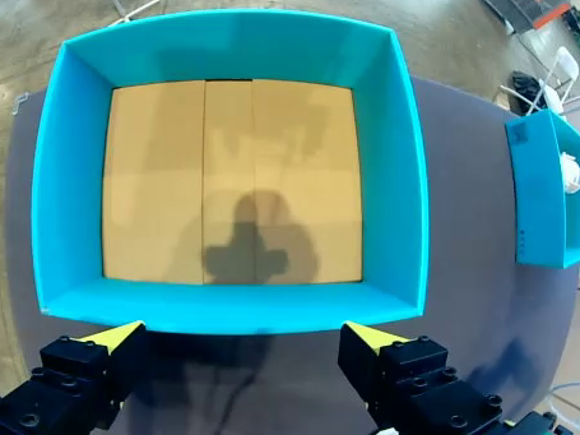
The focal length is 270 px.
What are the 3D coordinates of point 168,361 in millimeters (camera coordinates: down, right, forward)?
(205, -164, 314)

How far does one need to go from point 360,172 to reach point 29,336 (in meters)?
0.610

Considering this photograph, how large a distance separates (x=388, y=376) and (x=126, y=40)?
34.8cm

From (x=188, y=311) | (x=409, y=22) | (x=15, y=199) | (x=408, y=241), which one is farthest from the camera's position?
(x=409, y=22)

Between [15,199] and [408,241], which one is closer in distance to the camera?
[408,241]

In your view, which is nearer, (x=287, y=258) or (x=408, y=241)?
(x=408, y=241)

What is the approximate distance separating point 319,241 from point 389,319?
151 mm

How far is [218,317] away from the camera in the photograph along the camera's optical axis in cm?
21.5

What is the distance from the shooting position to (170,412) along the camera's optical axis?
0.309 metres

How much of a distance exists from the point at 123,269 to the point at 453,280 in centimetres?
51.4

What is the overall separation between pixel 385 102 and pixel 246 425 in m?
0.489

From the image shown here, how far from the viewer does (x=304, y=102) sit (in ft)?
1.151

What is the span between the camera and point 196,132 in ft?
1.068

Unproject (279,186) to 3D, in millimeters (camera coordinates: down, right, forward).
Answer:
(-39, -13, 342)

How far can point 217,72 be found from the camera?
1.032 ft

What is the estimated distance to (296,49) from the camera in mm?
274

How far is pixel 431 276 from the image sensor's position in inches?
15.20

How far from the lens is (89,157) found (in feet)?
0.870

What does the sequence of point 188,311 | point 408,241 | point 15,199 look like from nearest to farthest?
point 188,311 → point 408,241 → point 15,199

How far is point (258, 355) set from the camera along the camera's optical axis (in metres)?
0.336

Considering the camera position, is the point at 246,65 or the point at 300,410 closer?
the point at 246,65

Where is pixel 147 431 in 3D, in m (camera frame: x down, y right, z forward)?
(0.366, -0.222, 0.299)

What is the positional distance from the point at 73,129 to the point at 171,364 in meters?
0.338
